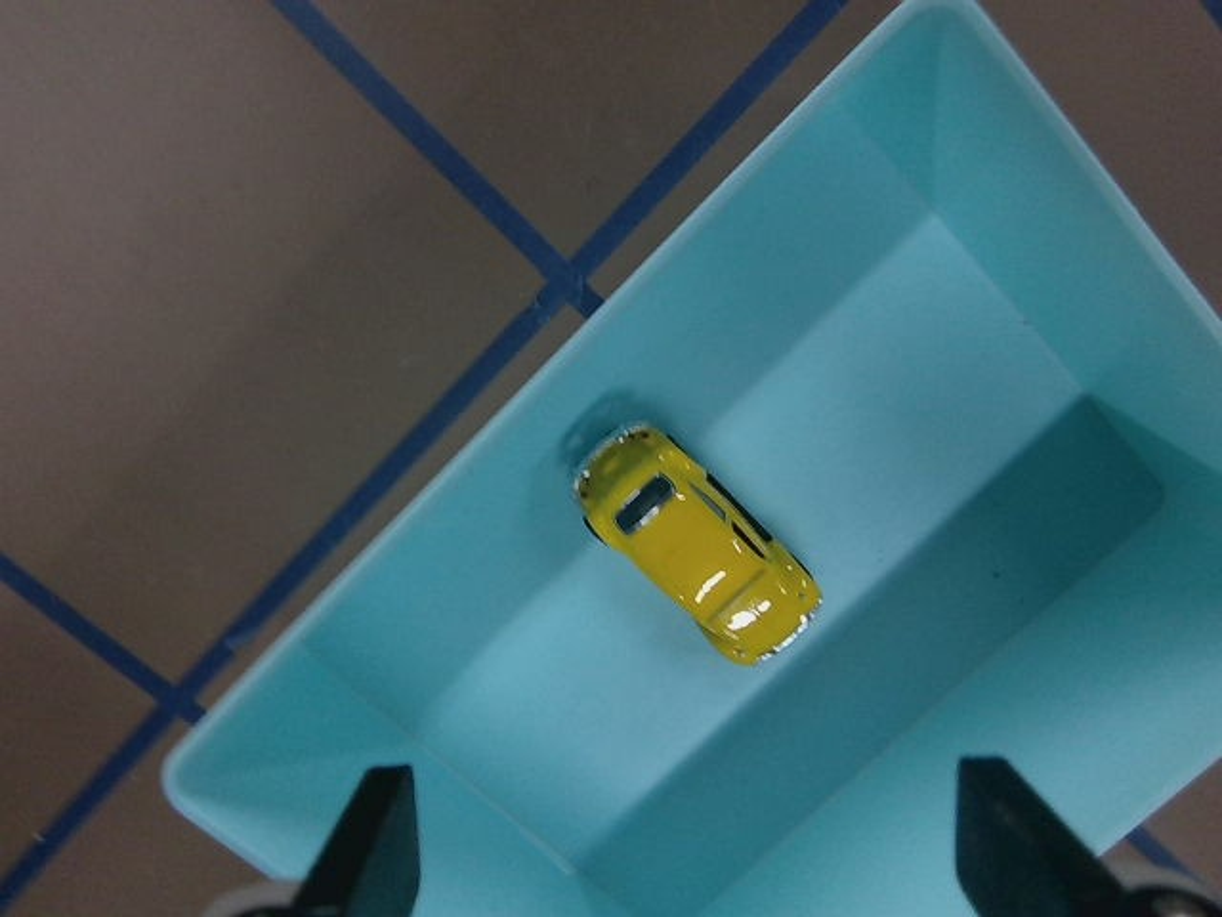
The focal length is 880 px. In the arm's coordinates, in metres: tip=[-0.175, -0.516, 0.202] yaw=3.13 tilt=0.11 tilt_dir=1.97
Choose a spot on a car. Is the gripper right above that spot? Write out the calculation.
Car: pixel (652, 501)
Going straight down, the gripper lands at: (628, 532)
Error right in the picture ~ 0.009 m
Error up in the picture ~ 0.011 m
Picture right, in the arm's axes = (cos(yaw), sin(yaw)) = (cos(3.13), sin(3.13)) = (-1.000, 0.012)
Picture up, in the arm's axes = (-sin(yaw), cos(yaw)) = (-0.012, -1.000)
Move = error right * picture right + error up * picture up = 0.009 * (-1.000, 0.012) + 0.011 * (-0.012, -1.000) = (-0.009, -0.011) m
Goal = tip + move = (-0.175, -0.516) + (-0.009, -0.011) = (-0.184, -0.527) m
Length of the move = sqrt((-0.009)**2 + (-0.011)**2) = 0.014 m
Lined up (within 0.02 m)? 0.014 < 0.02, so yes
